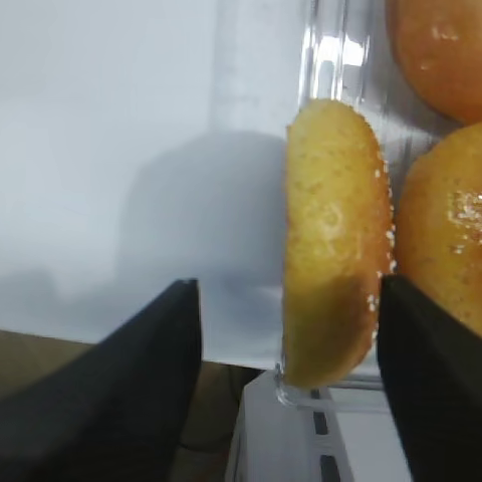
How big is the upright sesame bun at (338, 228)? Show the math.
Actual size: about 7.9 cm
Edge pixels: (335, 379), (341, 103)
Apparent size = sqrt((341 - 335)^2 + (379 - 103)^2) = 276 px
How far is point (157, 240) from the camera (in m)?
0.218
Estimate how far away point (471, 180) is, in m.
0.167
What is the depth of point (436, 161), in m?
0.174
